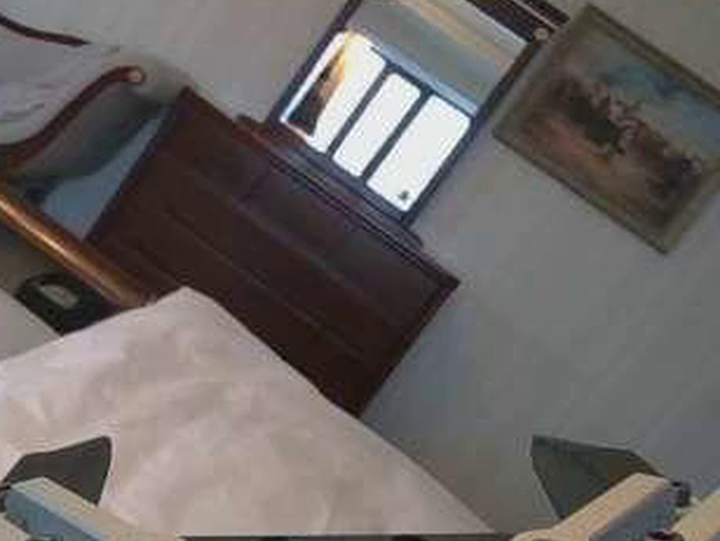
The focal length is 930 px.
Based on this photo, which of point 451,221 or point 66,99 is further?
point 451,221

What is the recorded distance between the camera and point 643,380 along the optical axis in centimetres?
359.7

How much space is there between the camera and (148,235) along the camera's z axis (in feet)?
10.33

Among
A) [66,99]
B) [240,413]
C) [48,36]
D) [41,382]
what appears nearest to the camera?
[41,382]

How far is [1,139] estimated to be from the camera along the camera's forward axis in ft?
9.39

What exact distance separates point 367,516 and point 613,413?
2526mm

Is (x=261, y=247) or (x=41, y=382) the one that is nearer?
(x=41, y=382)

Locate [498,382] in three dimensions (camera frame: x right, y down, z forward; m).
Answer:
(0.518, 0.427, 3.610)

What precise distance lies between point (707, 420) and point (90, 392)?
119.50 inches

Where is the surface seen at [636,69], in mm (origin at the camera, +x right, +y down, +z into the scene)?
(1009, -743, 3492)

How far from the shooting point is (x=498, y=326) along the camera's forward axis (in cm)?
359.1

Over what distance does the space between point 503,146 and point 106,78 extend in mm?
1498

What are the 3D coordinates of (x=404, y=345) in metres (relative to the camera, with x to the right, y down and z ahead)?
(0.143, 0.252, 3.161)

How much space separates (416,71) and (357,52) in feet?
0.76

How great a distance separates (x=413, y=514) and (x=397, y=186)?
7.267 ft

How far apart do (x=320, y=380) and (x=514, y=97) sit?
128.7cm

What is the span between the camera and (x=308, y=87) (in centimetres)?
350.1

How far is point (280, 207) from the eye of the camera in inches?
123.07

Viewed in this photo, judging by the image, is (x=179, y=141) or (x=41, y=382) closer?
(x=41, y=382)

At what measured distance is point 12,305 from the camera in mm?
1595

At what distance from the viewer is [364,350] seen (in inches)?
124.65

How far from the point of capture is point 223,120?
3099 millimetres

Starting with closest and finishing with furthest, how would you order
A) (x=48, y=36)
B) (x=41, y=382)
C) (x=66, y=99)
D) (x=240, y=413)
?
(x=41, y=382) → (x=240, y=413) → (x=66, y=99) → (x=48, y=36)
